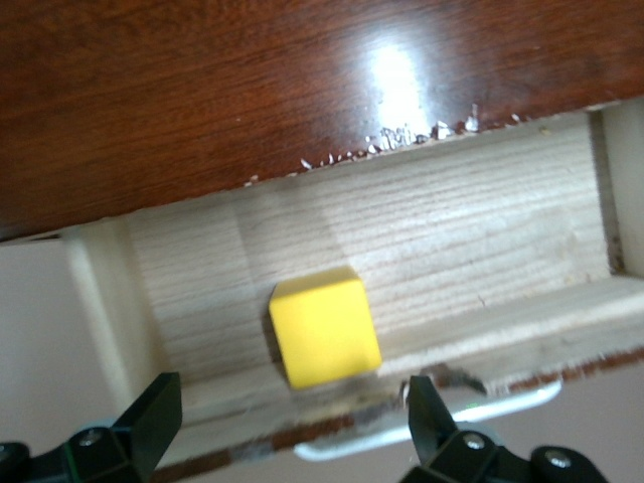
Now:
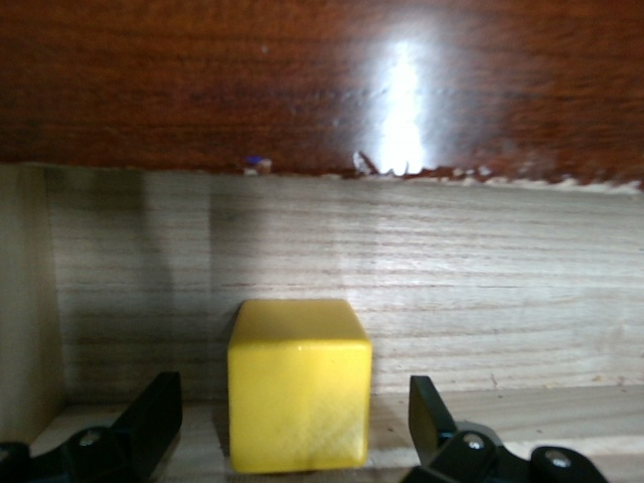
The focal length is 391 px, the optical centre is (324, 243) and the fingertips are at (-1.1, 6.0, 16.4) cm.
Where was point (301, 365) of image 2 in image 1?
[318, 304]
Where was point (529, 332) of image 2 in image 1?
[498, 256]
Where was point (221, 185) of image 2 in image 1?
[241, 207]
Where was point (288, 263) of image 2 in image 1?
[301, 248]
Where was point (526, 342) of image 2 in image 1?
[498, 264]
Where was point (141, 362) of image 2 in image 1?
[219, 344]
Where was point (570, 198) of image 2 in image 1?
[498, 146]
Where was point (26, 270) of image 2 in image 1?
[133, 293]
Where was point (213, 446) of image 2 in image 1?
[279, 381]
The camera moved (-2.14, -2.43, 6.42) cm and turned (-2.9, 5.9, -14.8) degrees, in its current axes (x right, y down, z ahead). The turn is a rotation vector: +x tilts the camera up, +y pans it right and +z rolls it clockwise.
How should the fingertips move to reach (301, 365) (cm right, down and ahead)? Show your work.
Match in image 1: (318, 304)
Lens distortion: small
With the camera's turn undone = (318, 304) rotated by (2.9, -5.9, 14.8) degrees = (265, 276)
Disparity in y = 276 - 365 = -89 px
Pixels from centre = 276 - 243 = 33 px
Depth = (focal length × move down - pixels from centre × move ahead) / disparity = (391 × (-2.43) - 33 × 6.42) / (-89) = (-950.13 - 211.86) / (-89) = -1161.99 / (-89) = 13.1 cm
Right of the camera = (x - centre x) × depth / focal length = (301 - 324) × 13.1 / 391 = -0.8 cm
Down from the camera = (y - centre y) × depth / focal length = (365 - 243) × 13.1 / 391 = 4.1 cm
Offset = (right, down, depth) - fingertips = (-0.8, 4.1, 13.1) - (-1.1, 6.0, 16.4) = (0.3, -1.9, -3.3) cm
Between the fingers? no
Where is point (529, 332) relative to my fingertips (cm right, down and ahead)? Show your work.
Match in image 1: (498, 256)
Lens distortion: small
With the camera's turn undone = (498, 256) rotated by (2.9, -5.9, 14.8) degrees = (446, 273)
Disparity in x = 446 - 529 = -83 px
Pixels from centre = 446 - 324 = 122 px
Depth = (focal length × move right - pixels from centre × move ahead) / disparity = (391 × (-2.14) - 122 × 6.42) / (-83) = (-836.74 - 783.24) / (-83) = -1619.98 / (-83) = 19.5 cm
Right of the camera = (x - centre x) × depth / focal length = (529 - 324) × 19.5 / 391 = 10.2 cm
Down from the camera = (y - centre y) × depth / focal length = (332 - 243) × 19.5 / 391 = 4.4 cm
Offset = (right, down, depth) - fingertips = (10.2, 4.4, 19.5) - (-1.1, 6.0, 16.4) = (11.3, -1.6, 3.1) cm
Between the fingers? no
